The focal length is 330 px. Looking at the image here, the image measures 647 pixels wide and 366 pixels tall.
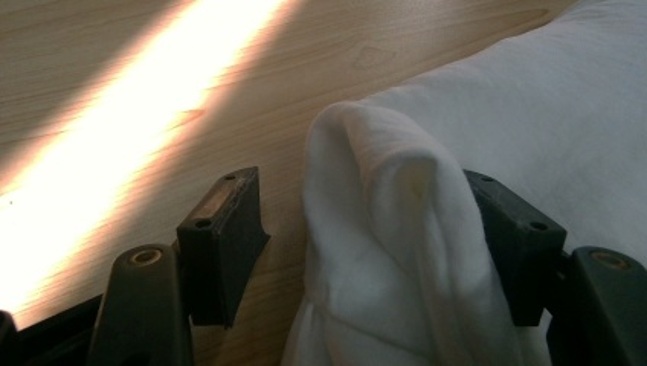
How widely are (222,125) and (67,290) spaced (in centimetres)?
6.8

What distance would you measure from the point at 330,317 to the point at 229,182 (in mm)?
43

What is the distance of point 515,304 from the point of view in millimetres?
72

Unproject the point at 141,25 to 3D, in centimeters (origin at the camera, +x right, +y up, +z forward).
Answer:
(-7.6, 6.6, 13.7)

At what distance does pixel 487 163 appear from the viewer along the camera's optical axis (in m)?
0.113

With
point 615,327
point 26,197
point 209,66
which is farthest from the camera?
point 209,66

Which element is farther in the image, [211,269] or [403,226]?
[403,226]

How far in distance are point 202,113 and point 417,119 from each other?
77 millimetres

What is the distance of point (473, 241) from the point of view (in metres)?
0.078

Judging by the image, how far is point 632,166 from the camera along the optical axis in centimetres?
11.8

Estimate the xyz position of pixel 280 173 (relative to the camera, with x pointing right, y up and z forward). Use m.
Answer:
(-0.015, 0.003, 0.112)

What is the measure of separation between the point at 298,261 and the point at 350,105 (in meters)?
0.049

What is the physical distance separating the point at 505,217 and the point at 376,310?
3.8cm

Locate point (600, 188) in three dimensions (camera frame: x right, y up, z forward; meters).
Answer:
(0.095, -0.002, 0.112)

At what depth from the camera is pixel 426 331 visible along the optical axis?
0.081 m

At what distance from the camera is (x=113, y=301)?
5.5 cm

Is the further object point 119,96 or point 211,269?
point 119,96

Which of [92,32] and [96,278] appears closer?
[96,278]

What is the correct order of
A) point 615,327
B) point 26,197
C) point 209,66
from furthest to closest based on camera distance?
point 209,66, point 26,197, point 615,327

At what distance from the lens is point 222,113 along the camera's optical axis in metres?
0.123

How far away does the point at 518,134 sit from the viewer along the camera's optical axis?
120 millimetres

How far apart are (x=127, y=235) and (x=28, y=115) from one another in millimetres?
61

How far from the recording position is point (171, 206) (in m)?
0.107
